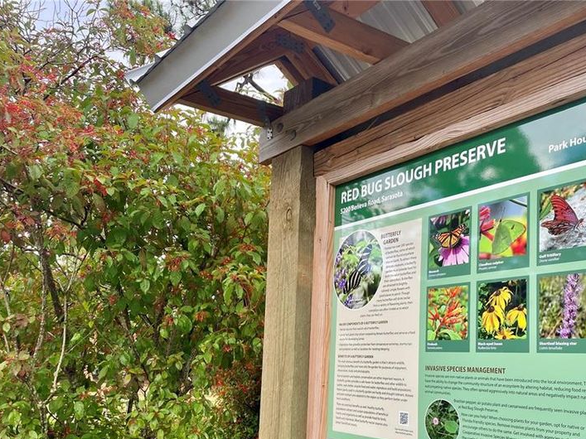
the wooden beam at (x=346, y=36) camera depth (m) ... 1.8
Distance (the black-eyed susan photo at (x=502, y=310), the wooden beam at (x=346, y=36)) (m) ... 0.9
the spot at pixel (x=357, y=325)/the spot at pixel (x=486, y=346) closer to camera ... spot at pixel (x=486, y=346)
